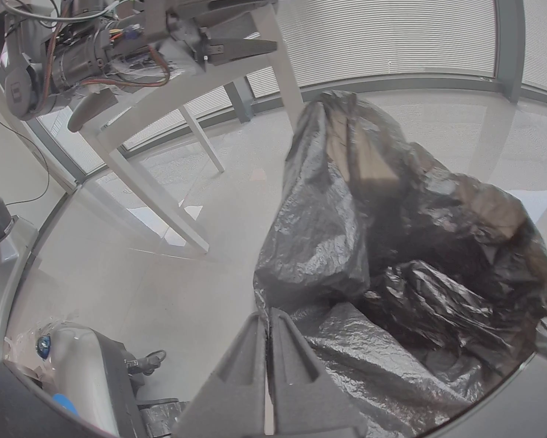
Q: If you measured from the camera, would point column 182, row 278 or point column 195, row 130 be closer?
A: Point column 182, row 278
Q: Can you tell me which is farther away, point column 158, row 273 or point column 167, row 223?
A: Point column 158, row 273
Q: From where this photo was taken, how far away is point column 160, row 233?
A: 650 millimeters
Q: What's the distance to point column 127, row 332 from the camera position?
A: 429 millimeters
